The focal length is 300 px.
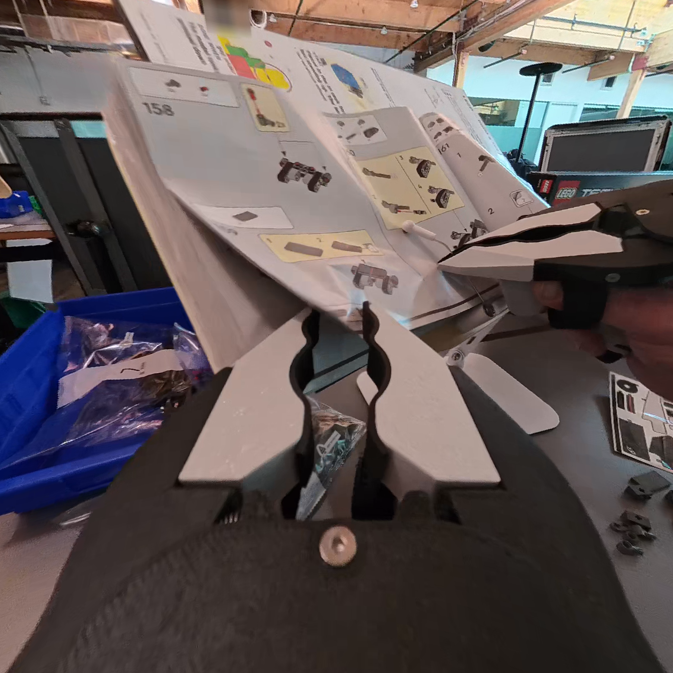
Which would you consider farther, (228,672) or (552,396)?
(552,396)

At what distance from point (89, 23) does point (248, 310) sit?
24.617 feet

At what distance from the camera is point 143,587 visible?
4.5cm

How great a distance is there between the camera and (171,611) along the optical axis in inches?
1.68

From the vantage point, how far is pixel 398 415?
0.253 feet

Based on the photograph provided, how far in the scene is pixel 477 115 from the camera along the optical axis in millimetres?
403

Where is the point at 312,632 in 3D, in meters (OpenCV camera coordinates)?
(-0.003, 0.040, 0.041)

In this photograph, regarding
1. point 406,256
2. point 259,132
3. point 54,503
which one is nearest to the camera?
point 259,132

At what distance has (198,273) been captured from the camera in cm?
14.8

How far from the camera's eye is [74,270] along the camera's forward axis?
2.002 ft

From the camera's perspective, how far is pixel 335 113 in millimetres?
255

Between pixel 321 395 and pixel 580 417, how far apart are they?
0.33 metres

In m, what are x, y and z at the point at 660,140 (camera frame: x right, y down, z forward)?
(0.781, -0.471, 0.711)

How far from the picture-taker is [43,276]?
208.7 centimetres

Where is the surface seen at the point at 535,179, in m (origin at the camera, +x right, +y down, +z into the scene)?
(0.358, -0.281, 0.533)

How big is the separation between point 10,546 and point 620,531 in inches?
20.36

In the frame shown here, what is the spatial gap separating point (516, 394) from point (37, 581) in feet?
1.71

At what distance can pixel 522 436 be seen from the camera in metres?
0.07

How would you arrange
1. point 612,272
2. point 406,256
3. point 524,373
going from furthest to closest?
point 524,373
point 406,256
point 612,272

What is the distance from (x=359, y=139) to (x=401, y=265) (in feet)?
0.40

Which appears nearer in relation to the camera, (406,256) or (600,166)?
(406,256)

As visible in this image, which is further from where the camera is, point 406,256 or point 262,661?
point 406,256

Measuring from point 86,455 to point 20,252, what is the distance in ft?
5.60
